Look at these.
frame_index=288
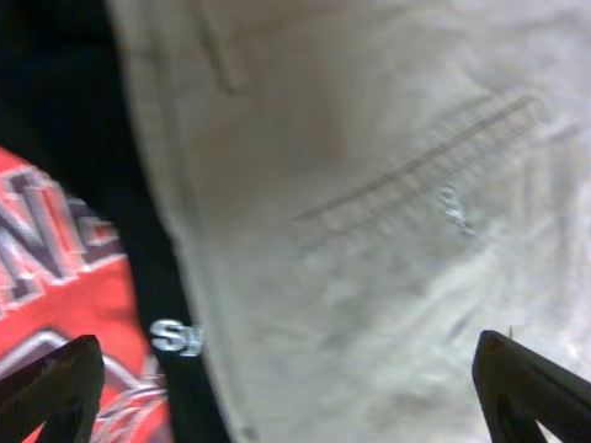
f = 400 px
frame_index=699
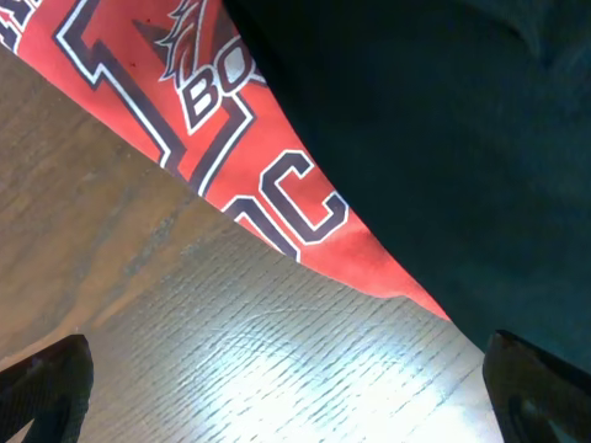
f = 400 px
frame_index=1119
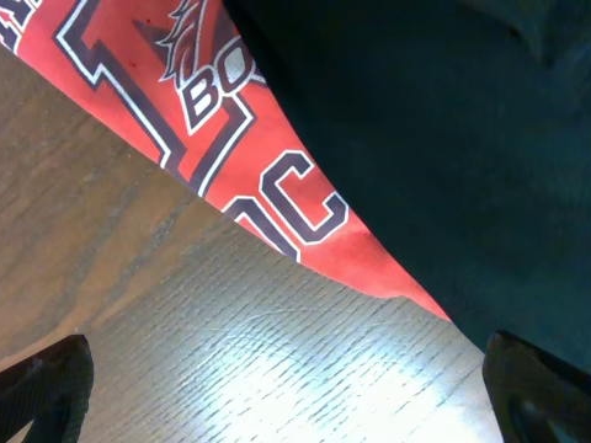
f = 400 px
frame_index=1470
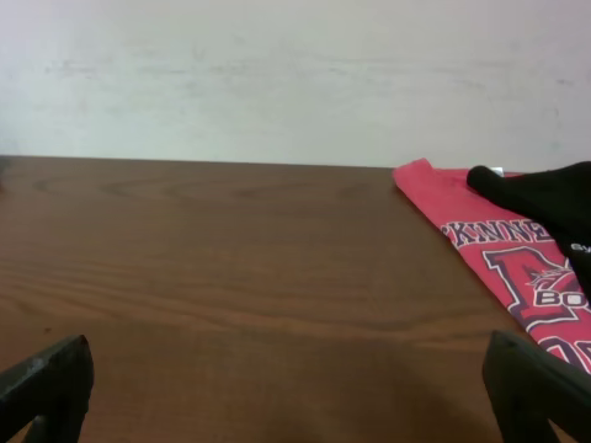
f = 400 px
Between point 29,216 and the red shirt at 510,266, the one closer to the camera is the red shirt at 510,266.
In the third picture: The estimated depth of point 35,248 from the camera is twenty-one centimetres.
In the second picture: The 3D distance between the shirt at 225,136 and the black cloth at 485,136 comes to thirteen centimetres.
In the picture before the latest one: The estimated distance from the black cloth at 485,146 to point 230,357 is eighteen centimetres.
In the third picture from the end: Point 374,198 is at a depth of twenty-one centimetres.
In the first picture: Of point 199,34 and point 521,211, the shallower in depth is point 199,34.
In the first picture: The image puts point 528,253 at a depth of eighteen centimetres.
